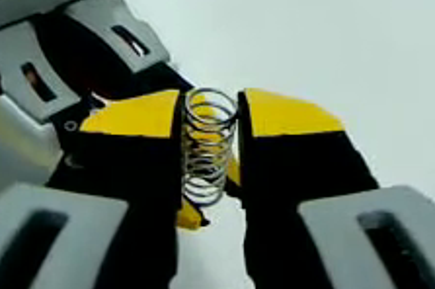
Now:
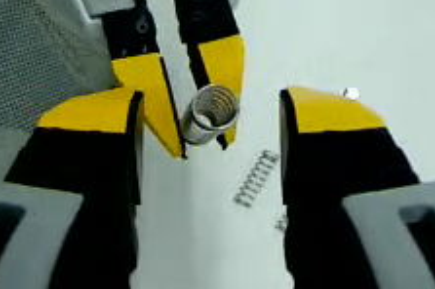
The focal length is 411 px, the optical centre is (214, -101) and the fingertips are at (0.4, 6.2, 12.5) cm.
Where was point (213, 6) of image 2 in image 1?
[157, 75]
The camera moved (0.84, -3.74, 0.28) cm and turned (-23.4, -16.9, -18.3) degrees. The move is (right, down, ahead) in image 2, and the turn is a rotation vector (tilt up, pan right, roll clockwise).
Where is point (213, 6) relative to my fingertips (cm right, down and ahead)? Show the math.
Match in image 1: (157, 75)
Lens distortion: too large to triangulate
Depth by eye: about 18.3 cm
Right of the camera = (x - centre x) * depth / focal length = (213 - 214) * 18.3 / 411 = 0.0 cm
Down from the camera = (y - centre y) * depth / focal length = (6 - (-101)) * 18.3 / 411 = 4.8 cm
From the fingertips = (right, down, depth) - fingertips = (0.0, 4.8, 18.3) - (0.4, 6.2, 12.5) = (-0.4, -1.4, 5.8) cm
Between the fingers? no
